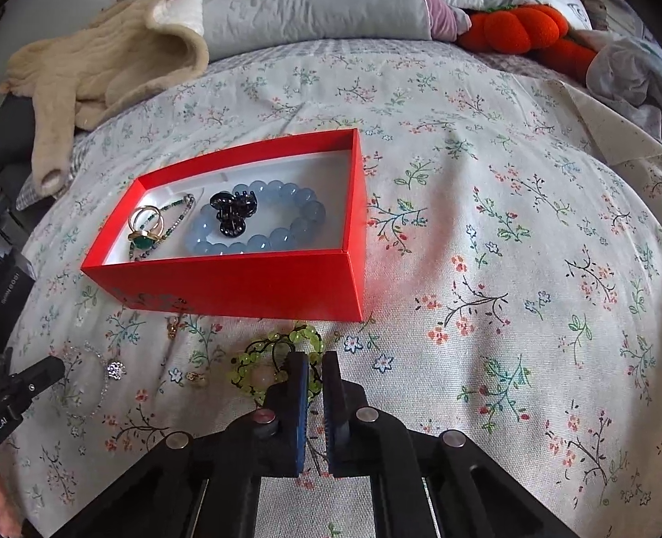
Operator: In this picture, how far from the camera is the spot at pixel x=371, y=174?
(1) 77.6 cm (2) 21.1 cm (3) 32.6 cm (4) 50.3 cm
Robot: (2)
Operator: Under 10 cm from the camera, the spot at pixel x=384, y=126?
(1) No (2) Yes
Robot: (1)
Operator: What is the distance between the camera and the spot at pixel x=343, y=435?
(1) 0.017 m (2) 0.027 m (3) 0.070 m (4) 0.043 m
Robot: (3)
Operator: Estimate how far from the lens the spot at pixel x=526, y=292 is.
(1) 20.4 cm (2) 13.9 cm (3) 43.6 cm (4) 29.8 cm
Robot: (2)
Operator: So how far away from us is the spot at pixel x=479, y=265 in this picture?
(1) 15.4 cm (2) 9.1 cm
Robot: (1)
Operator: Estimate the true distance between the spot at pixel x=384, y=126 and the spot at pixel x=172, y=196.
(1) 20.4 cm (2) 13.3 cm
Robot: (1)
